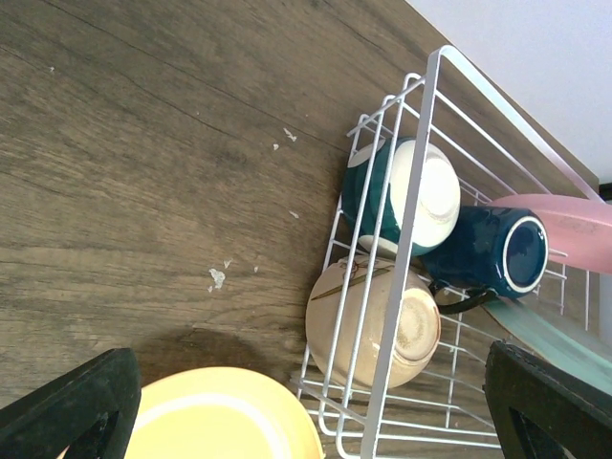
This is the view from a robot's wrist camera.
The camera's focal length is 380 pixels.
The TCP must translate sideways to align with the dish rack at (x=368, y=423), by 3.2 centimeters to the right.
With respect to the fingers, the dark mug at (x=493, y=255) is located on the right.
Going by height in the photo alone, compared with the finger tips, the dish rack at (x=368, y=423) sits lower.
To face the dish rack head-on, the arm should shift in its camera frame down.
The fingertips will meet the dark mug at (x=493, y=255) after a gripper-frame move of 15.9 centimeters to the right, 8.2 centimeters down and 21.3 centimeters forward.
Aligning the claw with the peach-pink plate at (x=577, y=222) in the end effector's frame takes 24.0 centimeters to the right and 6.0 centimeters down.
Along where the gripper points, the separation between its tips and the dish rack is 7.2 centimeters.
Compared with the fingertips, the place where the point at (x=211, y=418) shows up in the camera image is lower.
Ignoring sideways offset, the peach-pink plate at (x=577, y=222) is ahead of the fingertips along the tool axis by 23.5 centimeters.
